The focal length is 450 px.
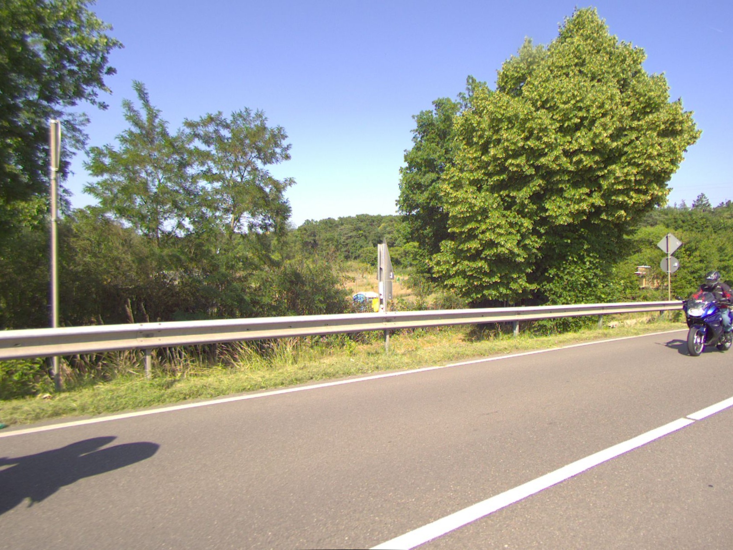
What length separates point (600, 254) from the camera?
55.4ft

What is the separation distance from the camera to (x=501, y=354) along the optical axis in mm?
8677

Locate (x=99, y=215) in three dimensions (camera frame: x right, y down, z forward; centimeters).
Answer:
(-958, -205, 1589)

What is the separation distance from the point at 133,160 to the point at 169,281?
13.6ft

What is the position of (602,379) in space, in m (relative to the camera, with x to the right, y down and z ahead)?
(3.46, 1.47, 6.71)

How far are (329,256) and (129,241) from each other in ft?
28.0

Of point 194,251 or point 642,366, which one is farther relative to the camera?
point 194,251

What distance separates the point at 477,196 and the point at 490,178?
41.4 inches

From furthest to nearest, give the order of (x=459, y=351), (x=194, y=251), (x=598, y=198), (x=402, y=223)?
(x=402, y=223)
(x=194, y=251)
(x=598, y=198)
(x=459, y=351)

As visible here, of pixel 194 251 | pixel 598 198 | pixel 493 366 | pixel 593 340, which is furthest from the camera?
pixel 194 251

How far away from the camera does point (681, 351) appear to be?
9.42m

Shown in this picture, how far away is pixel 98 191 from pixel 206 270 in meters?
4.52

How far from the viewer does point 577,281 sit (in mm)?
16580

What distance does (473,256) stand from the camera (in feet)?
52.7

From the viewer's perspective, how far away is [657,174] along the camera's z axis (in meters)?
14.2

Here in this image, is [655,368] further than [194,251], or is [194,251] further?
[194,251]

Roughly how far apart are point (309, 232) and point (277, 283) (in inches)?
144

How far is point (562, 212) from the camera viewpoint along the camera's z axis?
14834 millimetres

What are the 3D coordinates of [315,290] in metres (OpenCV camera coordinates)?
(-2.05, 0.59, 18.03)

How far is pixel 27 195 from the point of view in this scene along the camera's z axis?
8.32 m

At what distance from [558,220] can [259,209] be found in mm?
9557

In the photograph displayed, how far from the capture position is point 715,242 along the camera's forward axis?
39693 mm

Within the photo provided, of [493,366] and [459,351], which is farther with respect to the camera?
[459,351]
